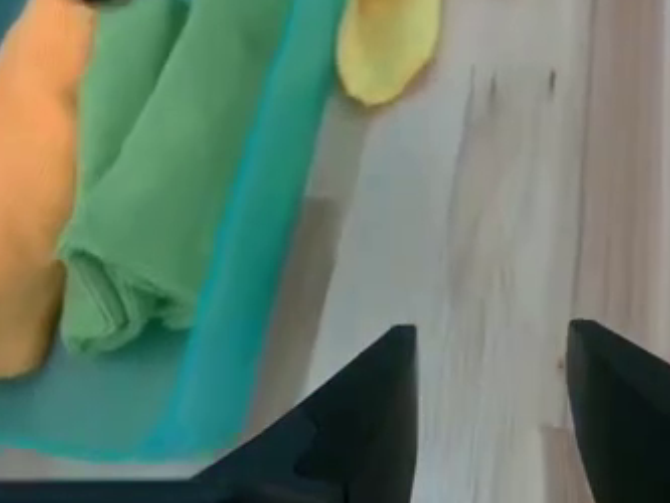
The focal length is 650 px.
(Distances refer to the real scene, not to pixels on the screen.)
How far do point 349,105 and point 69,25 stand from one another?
13.5 cm

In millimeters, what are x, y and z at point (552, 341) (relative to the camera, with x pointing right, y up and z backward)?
(82, -34, -238)

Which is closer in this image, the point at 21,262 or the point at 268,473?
the point at 268,473

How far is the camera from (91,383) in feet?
0.91

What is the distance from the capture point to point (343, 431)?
69 mm

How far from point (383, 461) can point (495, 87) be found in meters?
0.25

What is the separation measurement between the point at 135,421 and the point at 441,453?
119 millimetres

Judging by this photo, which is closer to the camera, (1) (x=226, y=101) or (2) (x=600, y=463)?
(2) (x=600, y=463)

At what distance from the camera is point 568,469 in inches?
8.57

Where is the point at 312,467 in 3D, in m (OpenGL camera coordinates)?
(-0.002, -0.020, -0.061)

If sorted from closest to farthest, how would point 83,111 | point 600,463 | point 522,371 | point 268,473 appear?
1. point 268,473
2. point 600,463
3. point 522,371
4. point 83,111

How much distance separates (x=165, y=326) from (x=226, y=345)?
5.4 cm

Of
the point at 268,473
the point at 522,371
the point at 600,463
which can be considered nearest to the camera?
the point at 268,473

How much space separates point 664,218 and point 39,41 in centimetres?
28.7

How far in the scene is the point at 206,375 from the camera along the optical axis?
0.734 feet

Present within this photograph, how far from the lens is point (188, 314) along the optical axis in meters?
0.25

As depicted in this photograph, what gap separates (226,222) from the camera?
23.1cm

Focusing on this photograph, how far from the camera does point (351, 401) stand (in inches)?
3.00

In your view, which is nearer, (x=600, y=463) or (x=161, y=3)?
(x=600, y=463)

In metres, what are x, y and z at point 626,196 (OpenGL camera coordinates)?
(0.121, 0.023, -0.255)

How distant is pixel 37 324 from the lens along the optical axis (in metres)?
0.28

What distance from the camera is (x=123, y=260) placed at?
9.24 inches

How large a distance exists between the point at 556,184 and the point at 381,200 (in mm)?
75
